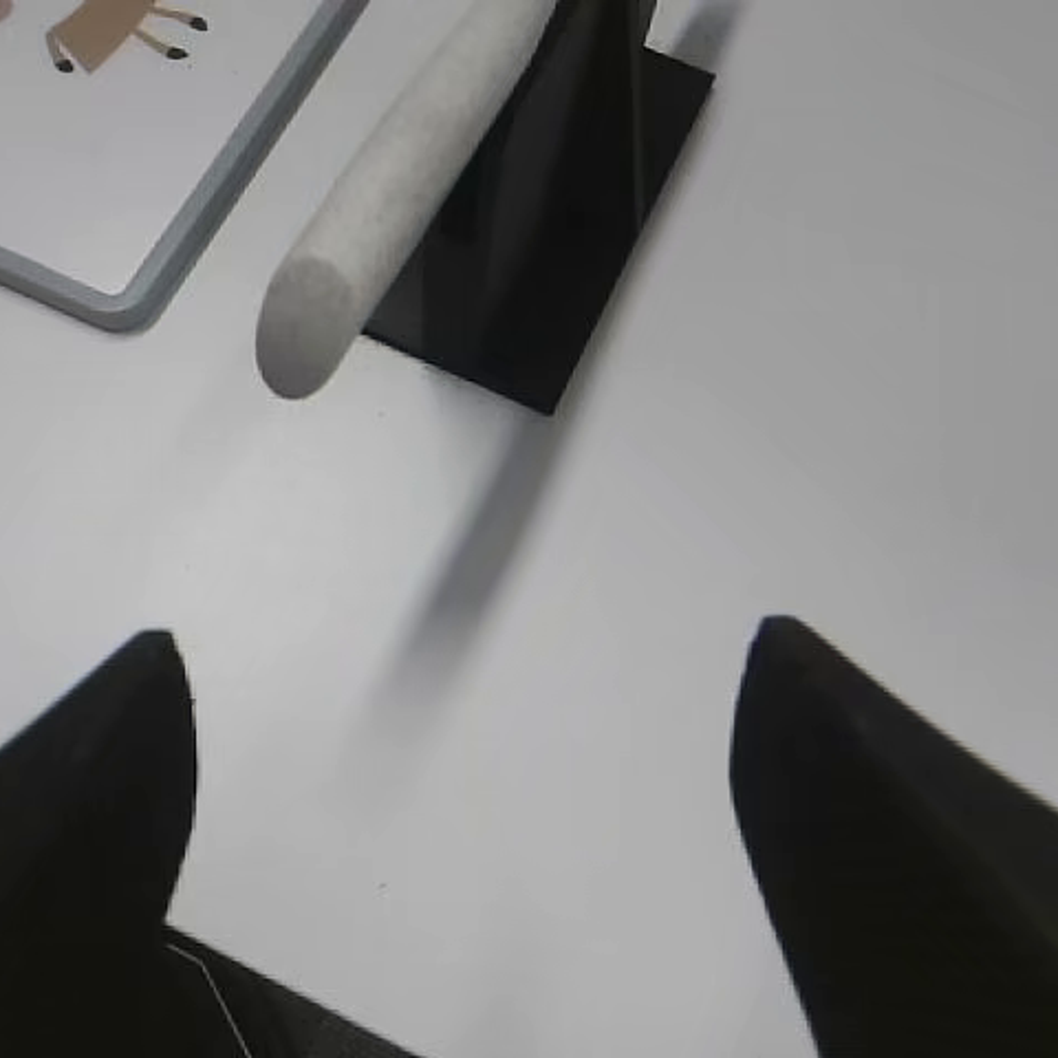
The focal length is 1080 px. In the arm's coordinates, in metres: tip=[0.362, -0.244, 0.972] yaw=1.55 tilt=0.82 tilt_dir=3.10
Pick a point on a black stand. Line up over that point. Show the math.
Black stand: at (543, 221)
Spot straight below the gripper: (446, 851)
Error right in the picture: about 0.031 m
Error up in the picture: about 0.186 m
Picture right, in the arm's axes = (cos(yaw), sin(yaw)) = (cos(1.55), sin(1.55)) = (0.021, 1.000)
Picture up, in the arm's axes = (-sin(yaw), cos(yaw)) = (-1.000, 0.021)
Move = error right * picture right + error up * picture up = 0.031 * (0.021, 1.000) + 0.186 * (-1.000, 0.021) = (-0.185, 0.035) m
New position = tip + move = (0.362, -0.244) + (-0.185, 0.035) = (0.177, -0.209) m
Distance to move = sqrt((-0.185)^2 + 0.035^2) = 0.188 m
Lined up already (within 0.02 m)? 0.188 >= 0.02, so no
